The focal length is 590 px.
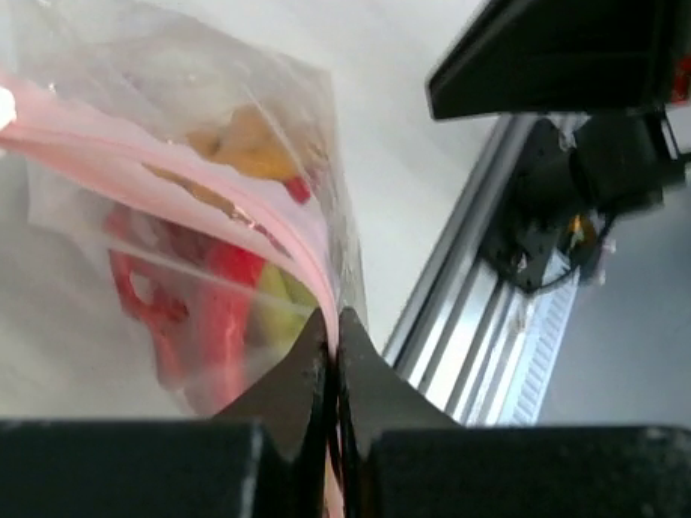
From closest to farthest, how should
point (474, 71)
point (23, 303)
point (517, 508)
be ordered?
point (517, 508)
point (474, 71)
point (23, 303)

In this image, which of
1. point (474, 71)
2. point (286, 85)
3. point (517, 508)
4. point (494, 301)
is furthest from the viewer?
point (494, 301)

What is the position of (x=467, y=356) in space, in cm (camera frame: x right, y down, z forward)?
(9.9, 7.9, 47.9)

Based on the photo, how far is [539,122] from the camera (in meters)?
0.600

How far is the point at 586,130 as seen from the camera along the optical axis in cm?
48.8

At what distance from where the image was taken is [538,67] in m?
0.219

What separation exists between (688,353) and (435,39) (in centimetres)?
43.7

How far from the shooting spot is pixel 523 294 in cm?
53.1

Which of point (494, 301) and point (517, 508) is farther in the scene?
point (494, 301)

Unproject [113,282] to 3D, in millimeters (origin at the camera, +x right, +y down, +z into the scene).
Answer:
(-138, 14, 349)

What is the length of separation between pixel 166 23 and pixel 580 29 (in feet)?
1.010

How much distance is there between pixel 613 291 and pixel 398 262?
273 mm

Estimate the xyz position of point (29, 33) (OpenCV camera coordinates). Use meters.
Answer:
(-0.194, -0.138, 0.353)

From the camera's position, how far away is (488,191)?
543 millimetres

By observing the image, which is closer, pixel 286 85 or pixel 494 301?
pixel 286 85

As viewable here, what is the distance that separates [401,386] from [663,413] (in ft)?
1.984

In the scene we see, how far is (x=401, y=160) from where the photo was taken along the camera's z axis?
50.1cm

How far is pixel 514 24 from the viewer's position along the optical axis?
0.208 metres

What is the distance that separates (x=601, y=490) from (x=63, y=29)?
0.418 m

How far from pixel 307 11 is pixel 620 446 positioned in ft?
1.662

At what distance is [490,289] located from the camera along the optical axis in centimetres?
51.4

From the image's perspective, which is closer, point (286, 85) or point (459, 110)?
point (459, 110)

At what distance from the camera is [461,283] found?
499 mm
